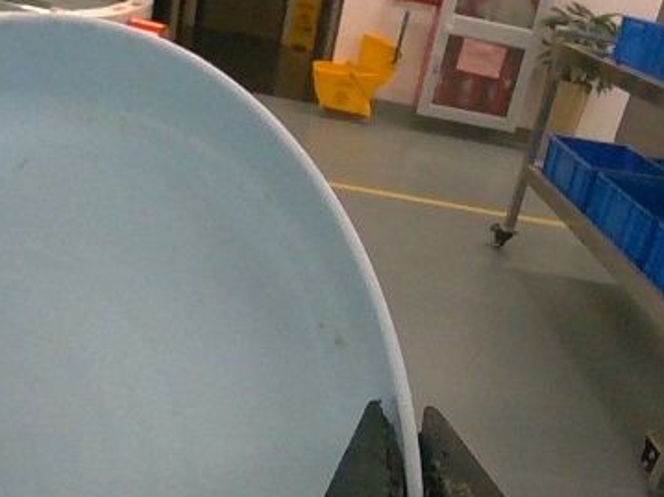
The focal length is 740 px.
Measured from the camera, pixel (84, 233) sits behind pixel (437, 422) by 45mm.
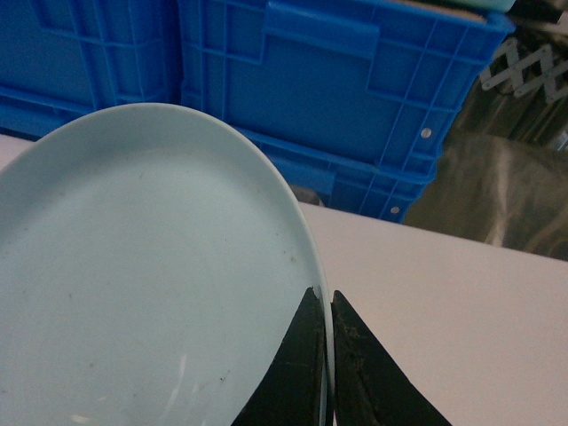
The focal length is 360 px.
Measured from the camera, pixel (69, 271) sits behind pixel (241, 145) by 27mm.
